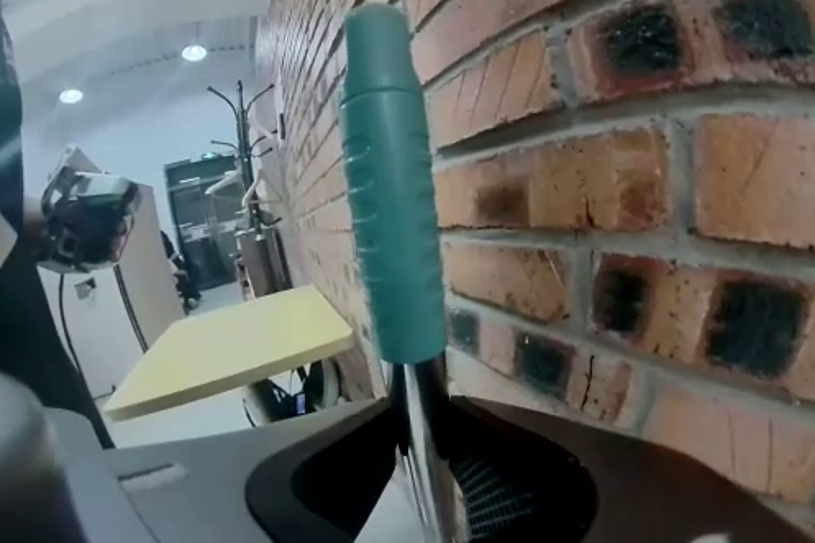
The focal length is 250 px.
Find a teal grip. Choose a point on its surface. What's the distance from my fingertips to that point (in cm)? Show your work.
Where the fingertips would meet: pixel (403, 395), depth: about 10.7 cm
Teal grip: pixel (381, 110), depth: about 6.5 cm
Forward = object depth - fingertip depth = 6.5 - 10.7 = -4.2 cm
Right of the fingertips: about -0.4 cm
Down from the fingertips: about -10.4 cm
Total distance = sqrt(forward^2 + right^2 + down^2) = sqrt((-4.2)^2 + (-0.4)^2 + (-10.4)^2) = 11.2 cm
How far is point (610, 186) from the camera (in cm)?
9.5
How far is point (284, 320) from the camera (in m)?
0.678
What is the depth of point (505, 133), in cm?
13.4
